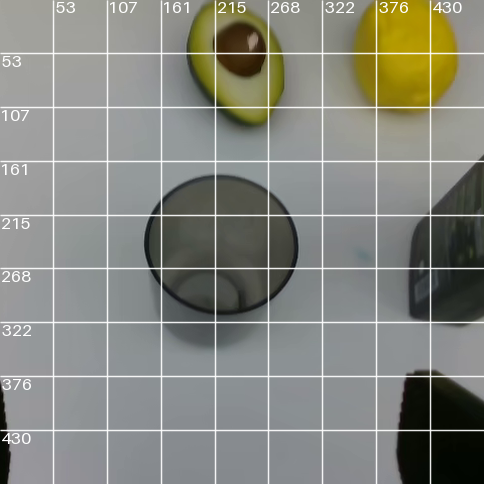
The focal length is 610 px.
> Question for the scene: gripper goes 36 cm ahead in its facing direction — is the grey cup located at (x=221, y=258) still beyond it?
Nope.
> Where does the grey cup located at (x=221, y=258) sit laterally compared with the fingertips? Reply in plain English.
For the grey cup located at (x=221, y=258): 1.8 cm to the right.
